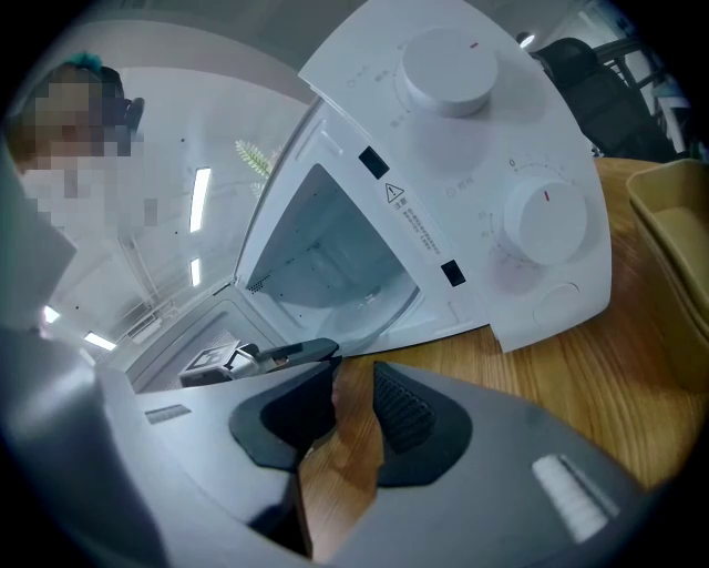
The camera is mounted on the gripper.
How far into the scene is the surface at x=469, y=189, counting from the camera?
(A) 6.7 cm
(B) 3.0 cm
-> (A)
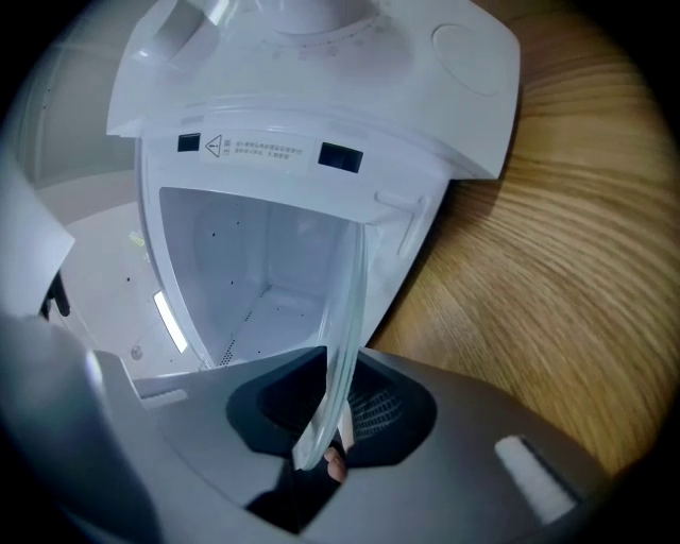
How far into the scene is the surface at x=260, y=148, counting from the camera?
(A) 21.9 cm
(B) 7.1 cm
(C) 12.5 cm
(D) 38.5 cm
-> (B)
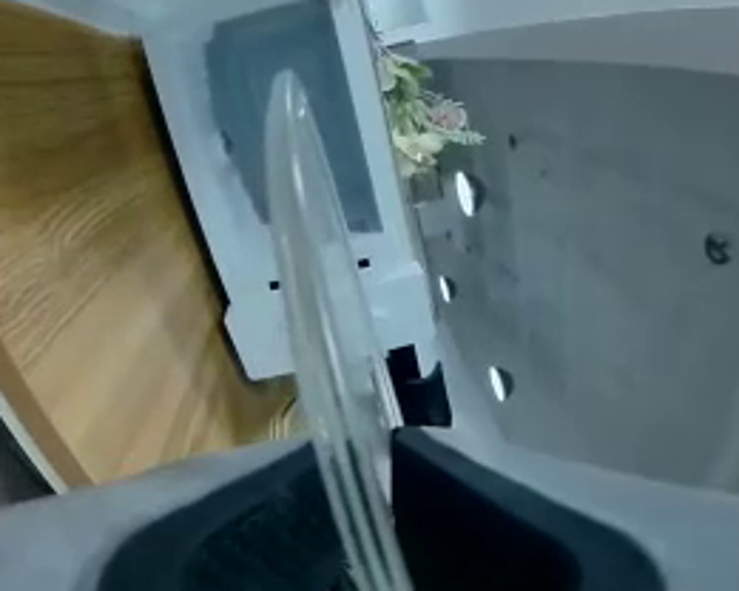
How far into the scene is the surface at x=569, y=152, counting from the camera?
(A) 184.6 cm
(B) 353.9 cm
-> (B)
